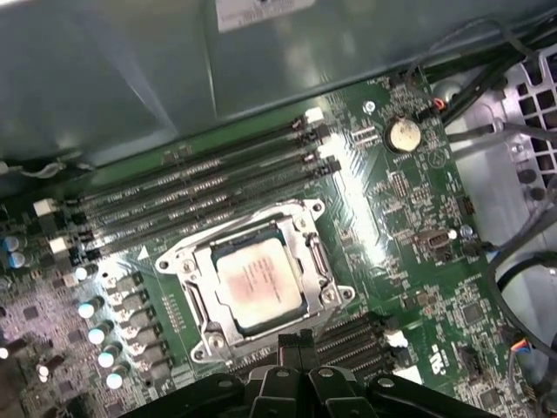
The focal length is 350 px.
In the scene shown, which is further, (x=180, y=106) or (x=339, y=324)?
(x=339, y=324)

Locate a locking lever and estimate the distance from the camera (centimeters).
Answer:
(324, 266), 20.2 centimeters

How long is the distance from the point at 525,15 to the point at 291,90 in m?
0.149

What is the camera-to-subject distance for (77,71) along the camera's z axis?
0.096m

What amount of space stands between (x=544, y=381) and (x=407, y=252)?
13.4 cm

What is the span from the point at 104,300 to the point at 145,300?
2.3 centimetres

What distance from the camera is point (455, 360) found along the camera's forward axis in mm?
221

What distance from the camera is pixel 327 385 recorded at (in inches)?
4.00

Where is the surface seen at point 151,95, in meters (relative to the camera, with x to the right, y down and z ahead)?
(-0.047, -0.044, 0.129)

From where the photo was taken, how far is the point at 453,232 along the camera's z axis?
0.680 feet

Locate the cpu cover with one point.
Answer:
[202,261]

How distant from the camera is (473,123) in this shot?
9.47 inches

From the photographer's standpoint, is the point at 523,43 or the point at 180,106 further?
the point at 523,43

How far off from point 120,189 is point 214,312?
0.086 m

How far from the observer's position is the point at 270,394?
0.093 m

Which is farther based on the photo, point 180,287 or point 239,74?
point 180,287

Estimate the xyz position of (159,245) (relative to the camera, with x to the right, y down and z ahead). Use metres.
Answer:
(-0.066, 0.018, 0.195)

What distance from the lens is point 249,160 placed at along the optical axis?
19.9cm

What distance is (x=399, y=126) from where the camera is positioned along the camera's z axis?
208mm
